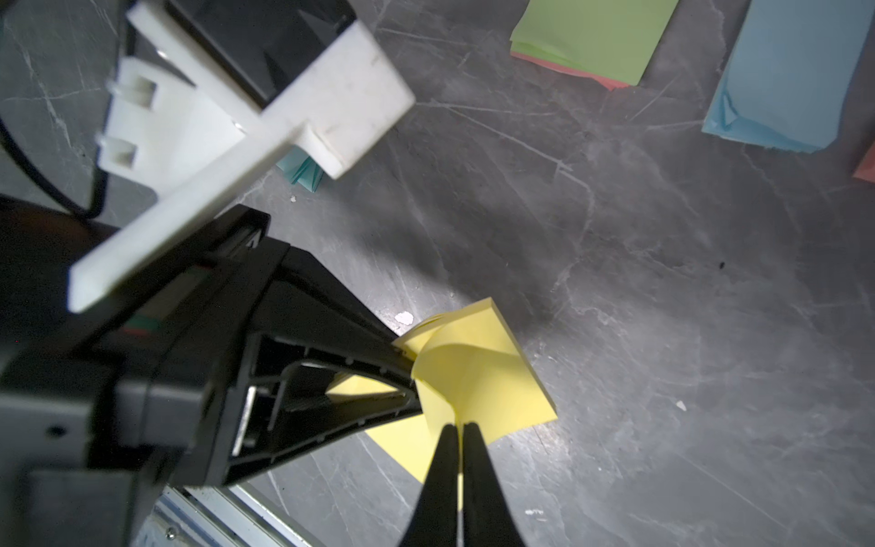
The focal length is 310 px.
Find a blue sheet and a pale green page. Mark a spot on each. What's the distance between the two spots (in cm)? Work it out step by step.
Blue sheet: at (782, 90), depth ≈ 15.0 cm
Pale green page: at (606, 35), depth ≈ 16.9 cm
Offset in the image plane ≈ 8.6 cm
Depth offset = 16.9 - 15.0 = 1.9 cm
Distance = √(offset in the image plane² + depth offset²) = √(8.6² + 1.9²) = 8.8 cm
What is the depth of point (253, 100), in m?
0.072
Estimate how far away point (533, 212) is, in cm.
19.1
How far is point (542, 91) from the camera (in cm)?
18.5
